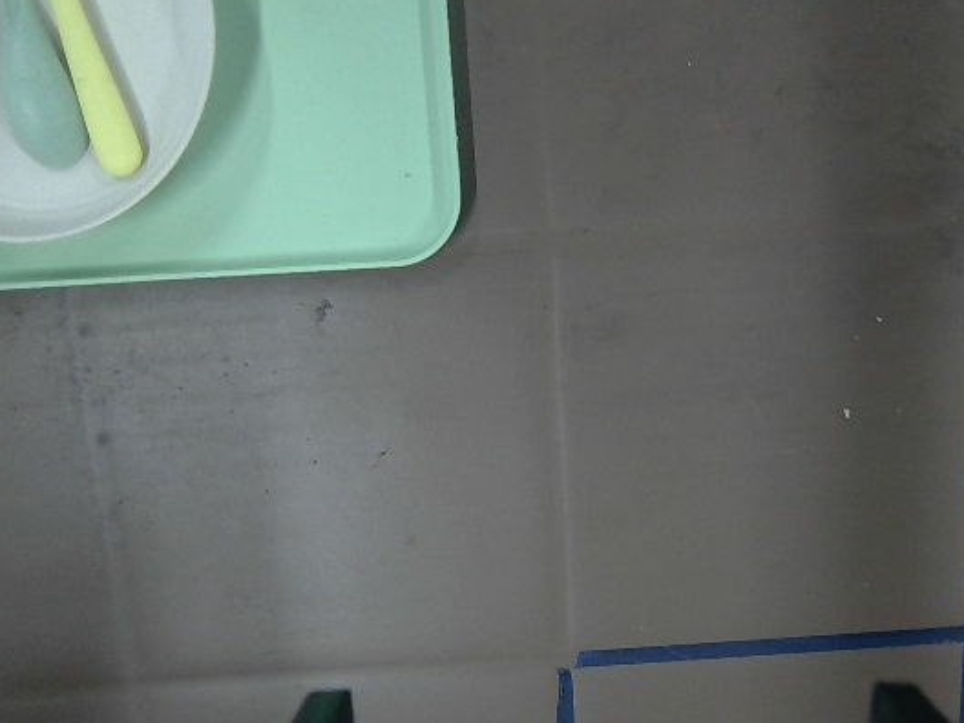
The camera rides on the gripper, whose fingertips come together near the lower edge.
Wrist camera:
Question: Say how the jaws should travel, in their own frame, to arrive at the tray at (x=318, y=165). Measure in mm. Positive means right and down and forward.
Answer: (-127, -149, 278)

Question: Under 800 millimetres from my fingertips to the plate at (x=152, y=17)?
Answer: yes

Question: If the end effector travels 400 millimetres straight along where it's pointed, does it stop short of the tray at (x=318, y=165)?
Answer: no

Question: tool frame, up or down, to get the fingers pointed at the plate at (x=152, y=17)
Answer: up

